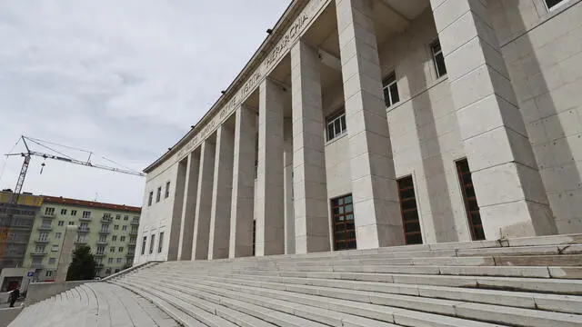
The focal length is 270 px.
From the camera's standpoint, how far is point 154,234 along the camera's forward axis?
2767 centimetres

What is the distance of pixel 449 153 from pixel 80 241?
8074 cm

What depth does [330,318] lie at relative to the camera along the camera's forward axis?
13.0 feet

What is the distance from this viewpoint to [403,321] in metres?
3.37

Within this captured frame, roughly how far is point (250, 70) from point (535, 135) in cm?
1480

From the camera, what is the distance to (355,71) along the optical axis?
971cm

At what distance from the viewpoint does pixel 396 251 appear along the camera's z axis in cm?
568

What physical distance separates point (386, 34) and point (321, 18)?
334 cm

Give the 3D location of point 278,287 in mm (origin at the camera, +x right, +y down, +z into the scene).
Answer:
(-300, 3029, 6555)

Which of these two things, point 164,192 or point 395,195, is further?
point 164,192

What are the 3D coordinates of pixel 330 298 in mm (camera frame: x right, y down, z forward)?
(720, 2457, 4887)

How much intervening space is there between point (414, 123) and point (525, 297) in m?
9.51

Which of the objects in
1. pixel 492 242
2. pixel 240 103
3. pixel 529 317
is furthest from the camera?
pixel 240 103

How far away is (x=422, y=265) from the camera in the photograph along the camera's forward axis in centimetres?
459

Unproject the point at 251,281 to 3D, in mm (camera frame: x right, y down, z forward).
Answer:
(-1157, 3446, 7859)

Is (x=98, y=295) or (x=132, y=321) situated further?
(x=98, y=295)

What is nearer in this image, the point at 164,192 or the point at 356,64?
the point at 356,64

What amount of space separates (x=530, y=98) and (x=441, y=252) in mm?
6949

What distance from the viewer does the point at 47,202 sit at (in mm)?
63344

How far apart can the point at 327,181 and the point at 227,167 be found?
8.37 m

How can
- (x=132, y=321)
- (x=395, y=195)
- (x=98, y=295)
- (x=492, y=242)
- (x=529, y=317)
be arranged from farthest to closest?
(x=98, y=295) > (x=395, y=195) > (x=132, y=321) > (x=492, y=242) > (x=529, y=317)

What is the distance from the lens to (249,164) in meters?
17.3

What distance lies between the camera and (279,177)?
14398 mm
